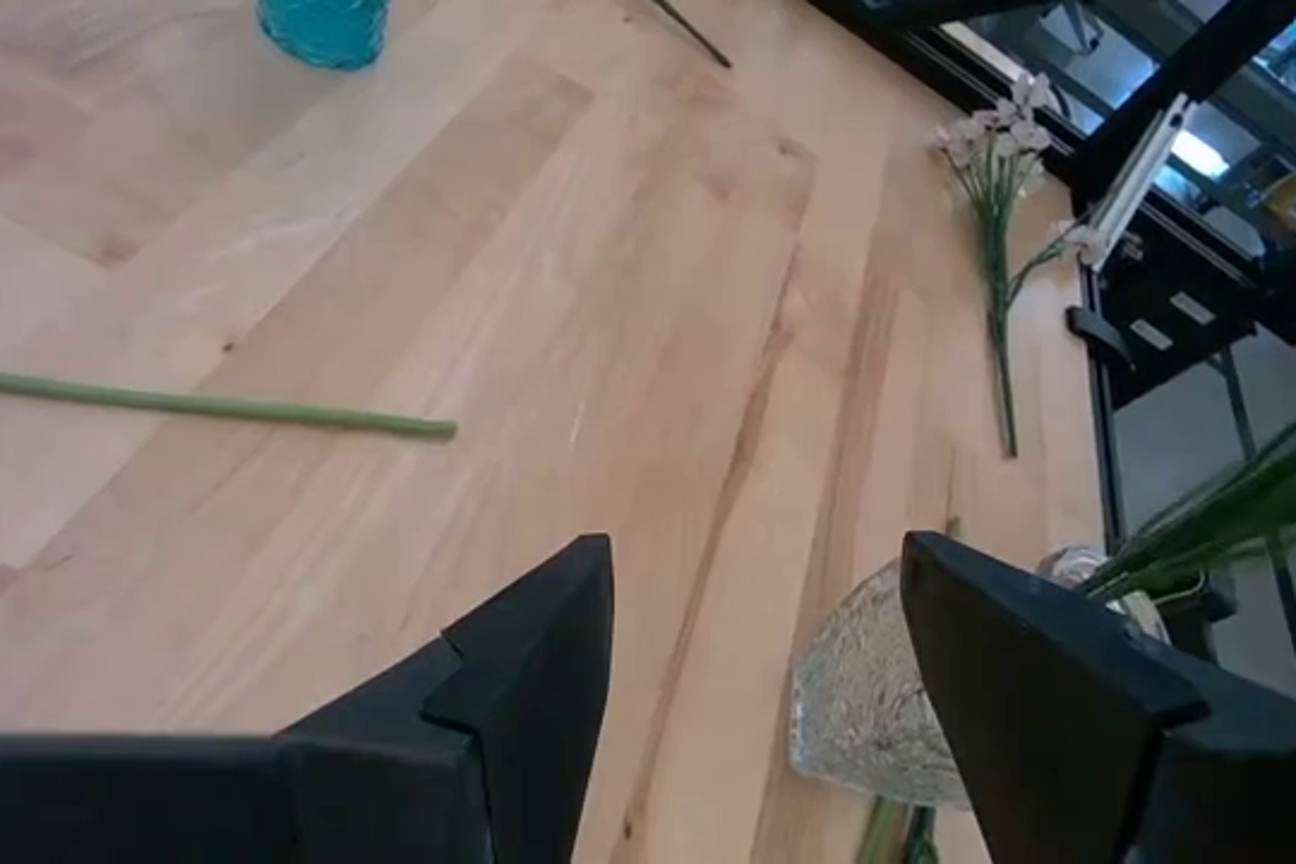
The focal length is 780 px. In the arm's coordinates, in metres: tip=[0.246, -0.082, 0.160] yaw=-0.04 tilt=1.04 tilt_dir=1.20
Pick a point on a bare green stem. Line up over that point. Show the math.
Bare green stem: pixel (183, 402)
Going straight down, the gripper lands at: (440, 787)
Error right in the picture ≈ -0.103 m
Error up in the picture ≈ 0.108 m
Picture right, in the arm's axes = (cos(yaw), sin(yaw)) = (cos(-0.04), sin(-0.04)) = (0.999, -0.040)
Picture up, in the arm's axes = (-sin(yaw), cos(yaw)) = (0.040, 0.999)
Move = error right × picture right + error up × picture up = -0.103 × (0.999, -0.040) + 0.108 × (0.040, 0.999) = (-0.099, 0.112) m
Target = tip + move = (0.246, -0.082) + (-0.099, 0.112) = (0.147, 0.030) m
Length of the move = √((-0.099)² + 0.112²) = 0.149 m
Lined up already (within 0.02 m)? 0.149 ≥ 0.02, so no
